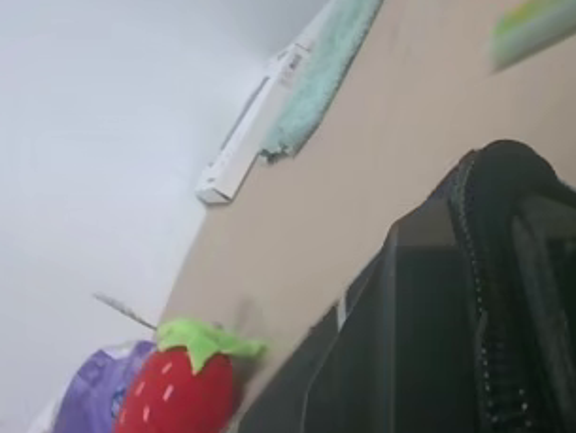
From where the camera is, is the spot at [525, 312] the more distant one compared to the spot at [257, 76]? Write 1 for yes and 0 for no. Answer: 0
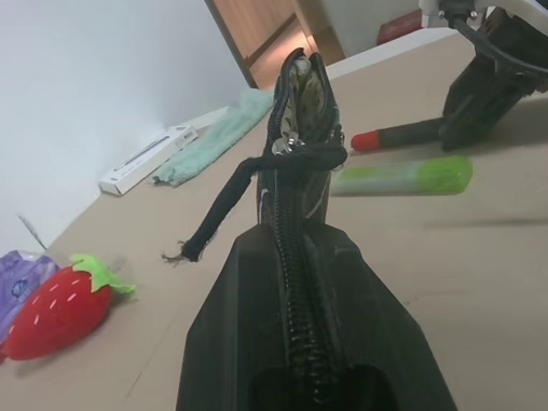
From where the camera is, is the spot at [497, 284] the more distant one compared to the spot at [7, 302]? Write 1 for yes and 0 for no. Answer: 0
